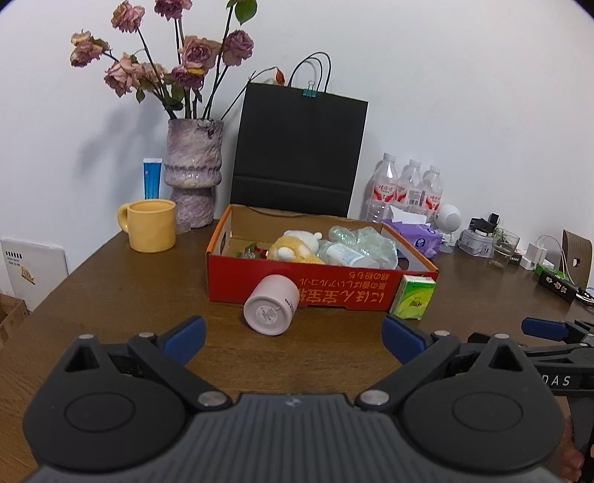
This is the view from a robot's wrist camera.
**Let's figure out how wide the pink jar located at (271, 310) is.
(a) 0.3 in (b) 1.1 in (c) 0.6 in (d) 2.1 in**
(d)

**How much does the pink jar located at (271, 310) measure along its longest side?
(a) 2.9 in (b) 5.2 in**
(a)

**What's the range from the camera to the pink jar located at (271, 310)?
(a) 11.9 in (b) 24.0 in**
(a)

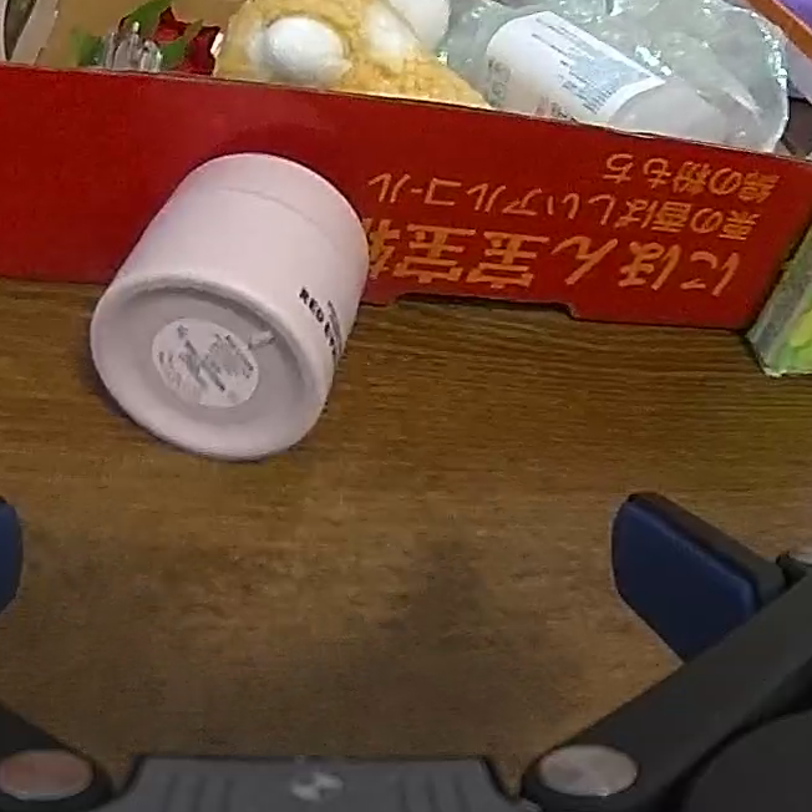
**What's the range from the camera to the plush toy located at (366, 31)?
(a) 10.6 in (b) 20.5 in**
(a)

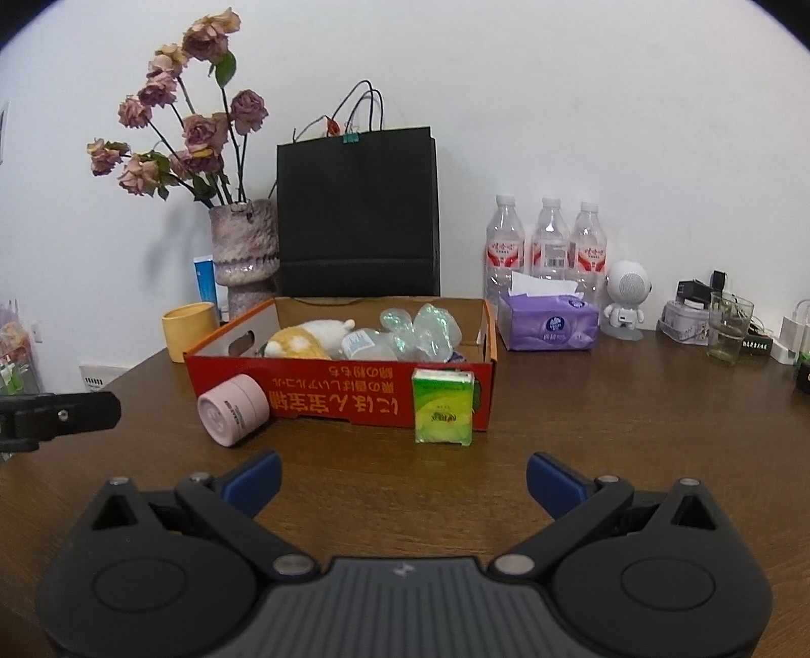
**What's the range from the camera to the brown table located at (608, 430)?
(a) 13.1 in (b) 40.6 in (c) 23.1 in (d) 71.3 in**
(a)

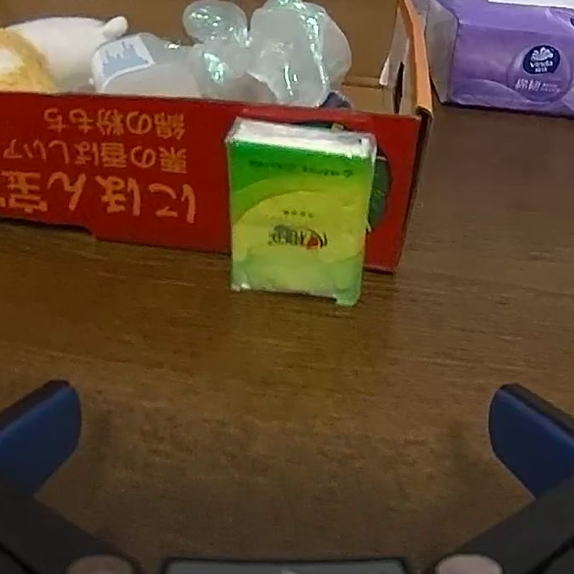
**What's the range from the camera to the green tissue pack located at (300, 213)?
(a) 4.7 in (b) 2.5 in (c) 8.7 in (d) 16.3 in**
(c)

